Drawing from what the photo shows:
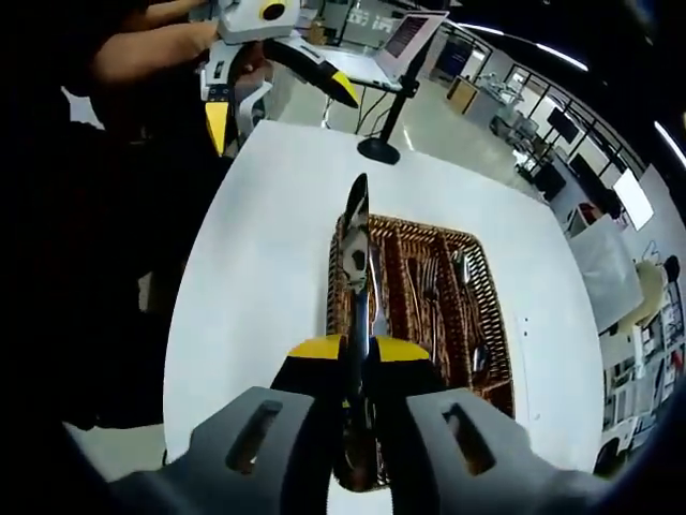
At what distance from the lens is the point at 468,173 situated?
626 millimetres

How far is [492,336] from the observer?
28.4cm

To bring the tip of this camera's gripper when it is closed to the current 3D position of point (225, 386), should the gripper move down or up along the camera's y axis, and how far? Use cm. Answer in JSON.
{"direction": "down", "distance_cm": 11.3}

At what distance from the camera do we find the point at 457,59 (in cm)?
425.7

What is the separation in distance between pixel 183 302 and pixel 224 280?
2.64 inches

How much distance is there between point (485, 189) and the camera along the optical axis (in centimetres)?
60.4

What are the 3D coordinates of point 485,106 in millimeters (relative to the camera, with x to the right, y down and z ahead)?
(2819, -2877, 3733)

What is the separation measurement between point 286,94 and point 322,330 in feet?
8.33

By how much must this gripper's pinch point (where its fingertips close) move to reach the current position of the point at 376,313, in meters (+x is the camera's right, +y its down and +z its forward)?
(0.017, 0.042, 0.157)

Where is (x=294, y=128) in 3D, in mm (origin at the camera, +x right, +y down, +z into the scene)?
(-150, -273, 498)

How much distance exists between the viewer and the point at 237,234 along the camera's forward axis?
0.989ft

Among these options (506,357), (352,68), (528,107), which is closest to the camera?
(506,357)

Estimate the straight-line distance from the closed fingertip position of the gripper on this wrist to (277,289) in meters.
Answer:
0.19

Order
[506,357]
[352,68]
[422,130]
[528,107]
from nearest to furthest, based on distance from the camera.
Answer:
[506,357] → [352,68] → [422,130] → [528,107]

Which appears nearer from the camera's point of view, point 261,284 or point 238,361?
point 238,361

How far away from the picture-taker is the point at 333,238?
33.0cm

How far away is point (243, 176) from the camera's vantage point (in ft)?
1.20

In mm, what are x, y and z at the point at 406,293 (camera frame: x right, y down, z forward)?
(63, 66, 268)

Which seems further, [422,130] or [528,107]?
[528,107]

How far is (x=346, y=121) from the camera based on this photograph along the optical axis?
2310 millimetres

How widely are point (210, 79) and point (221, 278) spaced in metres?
0.23

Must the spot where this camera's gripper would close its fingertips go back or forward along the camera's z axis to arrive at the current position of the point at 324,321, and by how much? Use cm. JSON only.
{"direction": "forward", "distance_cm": 14.1}

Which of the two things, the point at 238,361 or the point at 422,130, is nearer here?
the point at 238,361

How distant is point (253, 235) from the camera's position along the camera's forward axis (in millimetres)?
309

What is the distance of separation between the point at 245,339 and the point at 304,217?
0.20m

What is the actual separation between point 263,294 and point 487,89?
20.397 feet

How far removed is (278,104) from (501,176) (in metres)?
3.16
